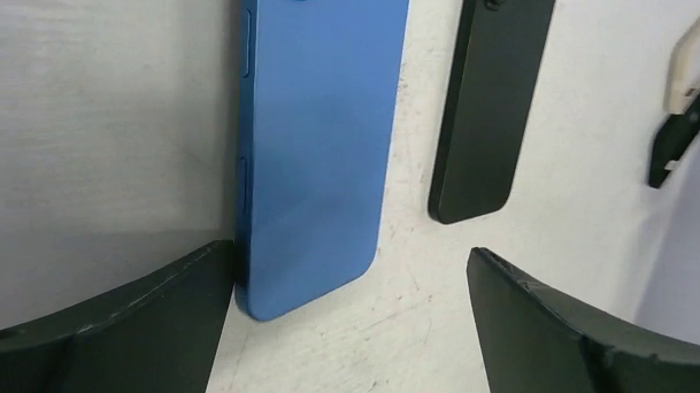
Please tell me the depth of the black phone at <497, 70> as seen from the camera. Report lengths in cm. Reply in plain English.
The camera is separated from the black phone at <497, 70> by 22.1 cm.
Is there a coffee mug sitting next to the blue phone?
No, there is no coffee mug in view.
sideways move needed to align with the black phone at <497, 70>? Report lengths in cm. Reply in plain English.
I need to move sideways to line up with the black phone at <497, 70>, and the move is 6.8 cm to the right.
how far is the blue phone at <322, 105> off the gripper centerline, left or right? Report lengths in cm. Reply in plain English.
I need to move sideways to line up with the blue phone at <322, 105>, and the move is 0.9 cm to the left.
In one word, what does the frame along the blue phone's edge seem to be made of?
Metal
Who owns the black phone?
Can't tell from the photo.
